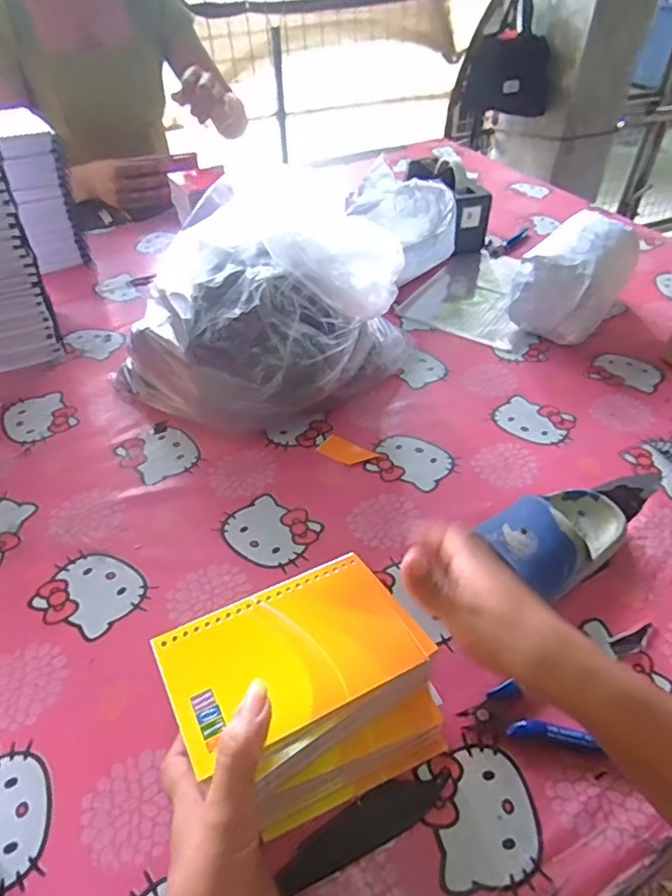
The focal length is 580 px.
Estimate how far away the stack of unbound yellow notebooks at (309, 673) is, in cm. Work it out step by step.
Edge pixels: (187, 750), (435, 643)
True size ≈ 15.7 cm
Apparent size = √((435 − 187)² + (750 − 643)²) = 270 px
Depth = focal length × true size / apparent size = 580 × 15.7 / 270 = 33.7 cm
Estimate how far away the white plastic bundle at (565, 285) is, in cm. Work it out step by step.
Edge pixels: (603, 214), (541, 337)
True size ≈ 18.3 cm
Apparent size = √((603 − 541)² + (337 − 214)²) = 138 px
Depth = focal length × true size / apparent size = 580 × 18.3 / 138 = 76.9 cm
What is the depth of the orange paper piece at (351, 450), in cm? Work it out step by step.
Edge pixels: (327, 438), (375, 459)
True size ≈ 5.4 cm
Apparent size = √((375 − 327)² + (459 − 438)²) = 52 px
Depth = focal length × true size / apparent size = 580 × 5.4 / 52 = 60.2 cm
